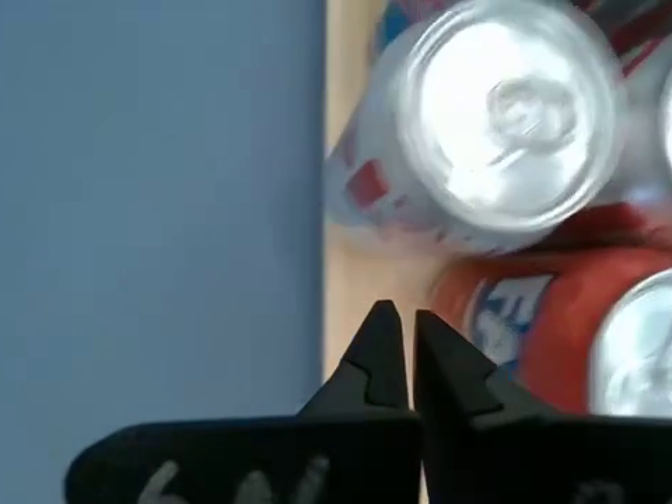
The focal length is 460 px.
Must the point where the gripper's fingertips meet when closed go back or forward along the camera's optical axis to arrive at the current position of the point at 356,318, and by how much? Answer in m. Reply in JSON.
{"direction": "forward", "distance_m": 0.121}

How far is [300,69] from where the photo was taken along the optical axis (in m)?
0.28

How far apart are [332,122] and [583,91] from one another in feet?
0.46

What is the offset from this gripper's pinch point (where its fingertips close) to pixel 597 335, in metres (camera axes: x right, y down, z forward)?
(0.055, 0.004, 0.013)

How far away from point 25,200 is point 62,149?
0.111ft

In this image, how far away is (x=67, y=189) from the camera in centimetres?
25.7

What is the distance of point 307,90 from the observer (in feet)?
0.93

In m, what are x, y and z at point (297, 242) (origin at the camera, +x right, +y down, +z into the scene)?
(-0.022, -0.005, 0.271)

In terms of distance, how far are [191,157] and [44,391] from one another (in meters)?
0.15

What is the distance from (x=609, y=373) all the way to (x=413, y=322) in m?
0.07

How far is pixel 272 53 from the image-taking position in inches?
11.08

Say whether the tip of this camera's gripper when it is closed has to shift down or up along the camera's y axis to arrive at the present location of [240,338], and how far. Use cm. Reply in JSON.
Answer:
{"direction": "down", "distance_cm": 3.0}

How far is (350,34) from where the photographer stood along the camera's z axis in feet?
0.79

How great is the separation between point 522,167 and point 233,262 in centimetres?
18.9

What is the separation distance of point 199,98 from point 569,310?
0.23 metres

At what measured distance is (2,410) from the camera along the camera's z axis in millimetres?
241

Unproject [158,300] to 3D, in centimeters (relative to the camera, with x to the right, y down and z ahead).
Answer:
(-9.8, 2.7, 25.7)

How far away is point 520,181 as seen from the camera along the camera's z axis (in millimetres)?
111

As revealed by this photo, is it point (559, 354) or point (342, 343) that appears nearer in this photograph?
point (559, 354)

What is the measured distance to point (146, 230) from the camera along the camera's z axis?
0.26 m

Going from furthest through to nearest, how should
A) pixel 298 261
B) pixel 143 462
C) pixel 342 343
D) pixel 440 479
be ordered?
pixel 298 261, pixel 342 343, pixel 440 479, pixel 143 462

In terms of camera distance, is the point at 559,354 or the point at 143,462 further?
the point at 559,354

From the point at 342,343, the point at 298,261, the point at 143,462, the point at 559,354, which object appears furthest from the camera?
the point at 298,261

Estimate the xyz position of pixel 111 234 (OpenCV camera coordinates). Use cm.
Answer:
(-12.4, -1.0, 25.8)

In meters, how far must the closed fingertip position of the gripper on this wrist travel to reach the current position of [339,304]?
0.12

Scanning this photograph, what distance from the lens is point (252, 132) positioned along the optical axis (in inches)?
10.82
